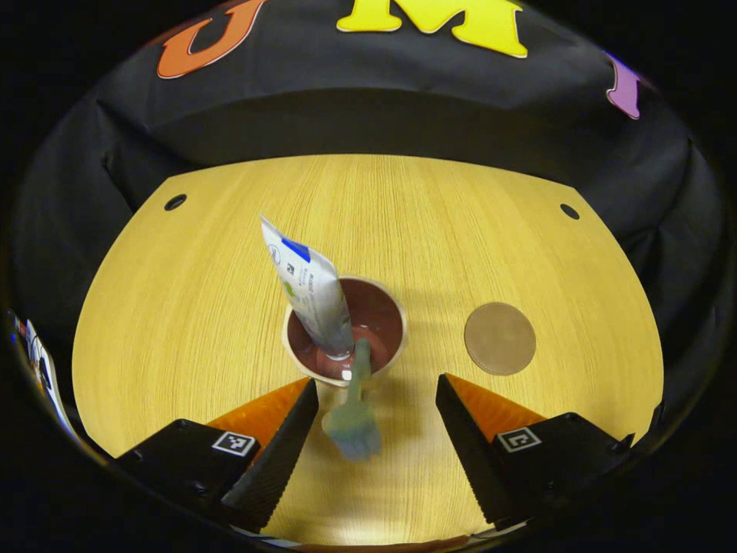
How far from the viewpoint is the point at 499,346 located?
0.235m

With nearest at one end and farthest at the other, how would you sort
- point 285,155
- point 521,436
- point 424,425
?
1. point 521,436
2. point 424,425
3. point 285,155

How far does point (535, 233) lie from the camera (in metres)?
0.341

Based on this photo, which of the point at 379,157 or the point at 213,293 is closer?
the point at 213,293

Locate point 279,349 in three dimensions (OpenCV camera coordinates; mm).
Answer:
(-94, 86, 235)

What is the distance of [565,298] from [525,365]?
0.463 ft

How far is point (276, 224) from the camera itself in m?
0.341

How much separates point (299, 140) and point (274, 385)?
1.489 ft

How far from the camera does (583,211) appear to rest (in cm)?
40.3

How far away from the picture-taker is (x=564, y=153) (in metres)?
0.360

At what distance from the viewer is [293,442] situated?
0.299ft

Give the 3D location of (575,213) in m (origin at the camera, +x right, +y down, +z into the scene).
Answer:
(0.469, -0.171, 0.393)

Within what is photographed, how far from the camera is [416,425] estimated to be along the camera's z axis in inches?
7.49

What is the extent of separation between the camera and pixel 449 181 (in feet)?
1.354

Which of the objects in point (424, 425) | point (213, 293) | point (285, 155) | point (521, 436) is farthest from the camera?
point (285, 155)

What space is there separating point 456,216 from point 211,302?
37.5 cm

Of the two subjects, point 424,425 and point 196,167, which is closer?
point 424,425

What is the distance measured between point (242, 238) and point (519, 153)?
56.6 centimetres

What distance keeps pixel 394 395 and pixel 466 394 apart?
114 mm

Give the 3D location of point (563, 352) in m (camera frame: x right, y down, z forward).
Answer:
(0.245, 0.108, 0.223)

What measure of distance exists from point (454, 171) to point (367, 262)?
316mm

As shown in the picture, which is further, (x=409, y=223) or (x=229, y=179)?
(x=229, y=179)

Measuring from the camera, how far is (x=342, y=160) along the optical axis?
0.454m
